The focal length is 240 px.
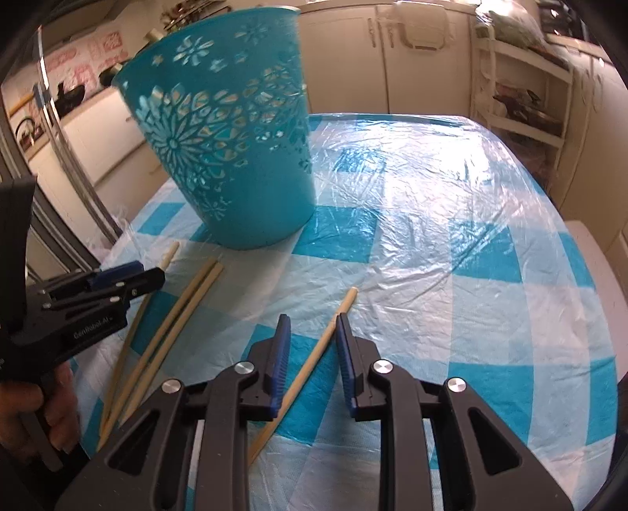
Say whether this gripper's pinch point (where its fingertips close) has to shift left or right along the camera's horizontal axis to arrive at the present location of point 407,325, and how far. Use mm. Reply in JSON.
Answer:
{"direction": "right", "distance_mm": 49}

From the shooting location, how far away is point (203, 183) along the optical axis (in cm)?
13.0

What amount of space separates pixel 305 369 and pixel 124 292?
0.122 meters

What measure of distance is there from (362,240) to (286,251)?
0.179 ft

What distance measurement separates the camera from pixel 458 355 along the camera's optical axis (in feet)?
0.335

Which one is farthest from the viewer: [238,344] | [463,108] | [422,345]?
[463,108]

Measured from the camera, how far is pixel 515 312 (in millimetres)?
105

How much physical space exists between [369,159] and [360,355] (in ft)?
0.696

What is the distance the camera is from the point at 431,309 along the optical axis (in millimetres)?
123

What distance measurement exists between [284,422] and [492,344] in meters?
0.116

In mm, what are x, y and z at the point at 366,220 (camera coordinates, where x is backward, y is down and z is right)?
(-178, -32, 40)

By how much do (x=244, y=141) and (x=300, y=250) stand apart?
0.085 m

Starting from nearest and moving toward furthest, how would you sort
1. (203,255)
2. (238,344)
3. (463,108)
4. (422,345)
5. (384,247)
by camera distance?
(422,345)
(238,344)
(384,247)
(203,255)
(463,108)

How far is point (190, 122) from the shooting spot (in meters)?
0.096

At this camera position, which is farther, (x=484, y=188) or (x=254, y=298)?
(x=484, y=188)

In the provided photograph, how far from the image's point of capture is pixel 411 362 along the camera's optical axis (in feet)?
0.351

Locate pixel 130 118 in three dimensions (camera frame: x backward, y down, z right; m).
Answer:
(-0.732, -0.679, -0.862)

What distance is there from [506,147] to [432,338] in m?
0.292

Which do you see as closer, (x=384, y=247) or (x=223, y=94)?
(x=223, y=94)

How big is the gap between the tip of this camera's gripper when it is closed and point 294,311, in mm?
19

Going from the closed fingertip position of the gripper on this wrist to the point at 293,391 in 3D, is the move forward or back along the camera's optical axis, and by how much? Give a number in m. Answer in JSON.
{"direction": "back", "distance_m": 0.022}

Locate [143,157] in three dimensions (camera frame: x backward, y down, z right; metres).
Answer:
(-0.900, -0.532, -0.855)

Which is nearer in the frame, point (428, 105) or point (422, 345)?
point (422, 345)

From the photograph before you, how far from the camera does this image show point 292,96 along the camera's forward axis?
0.380 ft

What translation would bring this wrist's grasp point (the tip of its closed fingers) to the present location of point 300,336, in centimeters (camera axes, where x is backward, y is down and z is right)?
(0.0, 0.4, -0.9)

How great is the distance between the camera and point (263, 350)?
0.291ft

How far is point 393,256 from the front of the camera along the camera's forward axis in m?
0.152
